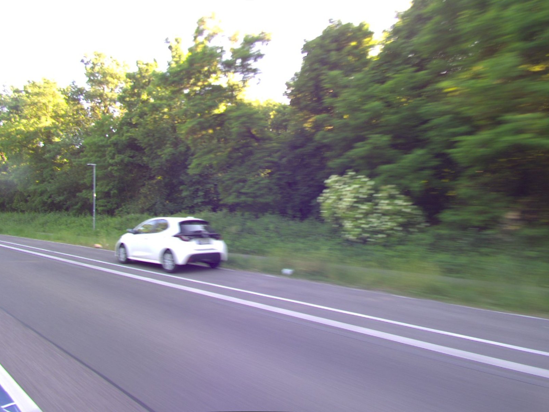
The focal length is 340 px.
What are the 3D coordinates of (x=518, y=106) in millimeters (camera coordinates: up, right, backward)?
(2512, 6332, -9356)

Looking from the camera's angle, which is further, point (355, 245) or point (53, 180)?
point (53, 180)

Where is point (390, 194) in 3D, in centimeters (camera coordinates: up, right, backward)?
(38, 400, -1215)

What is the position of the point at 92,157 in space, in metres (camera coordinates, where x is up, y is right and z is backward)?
(4.28, -16.60, -30.14)

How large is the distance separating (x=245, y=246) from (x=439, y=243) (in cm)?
755

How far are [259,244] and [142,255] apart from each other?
19.5 ft

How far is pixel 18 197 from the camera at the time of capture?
172 feet

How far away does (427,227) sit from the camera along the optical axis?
12.3 metres

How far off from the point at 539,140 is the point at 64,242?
2048cm

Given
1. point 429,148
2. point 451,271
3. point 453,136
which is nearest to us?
point 451,271

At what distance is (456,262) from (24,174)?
1803 inches

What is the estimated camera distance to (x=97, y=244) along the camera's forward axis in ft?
51.5

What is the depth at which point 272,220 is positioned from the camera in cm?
1606

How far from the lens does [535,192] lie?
13.6 m

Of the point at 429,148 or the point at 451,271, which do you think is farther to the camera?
the point at 429,148

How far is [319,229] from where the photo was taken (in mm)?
14675

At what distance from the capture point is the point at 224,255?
975 cm

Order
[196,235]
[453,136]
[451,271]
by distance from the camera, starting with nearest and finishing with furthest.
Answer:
[196,235]
[451,271]
[453,136]

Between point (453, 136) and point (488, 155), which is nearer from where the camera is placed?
point (488, 155)

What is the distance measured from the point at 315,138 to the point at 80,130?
37419 mm

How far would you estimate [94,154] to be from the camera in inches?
1195

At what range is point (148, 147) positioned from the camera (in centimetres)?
2691

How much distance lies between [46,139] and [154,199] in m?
19.9
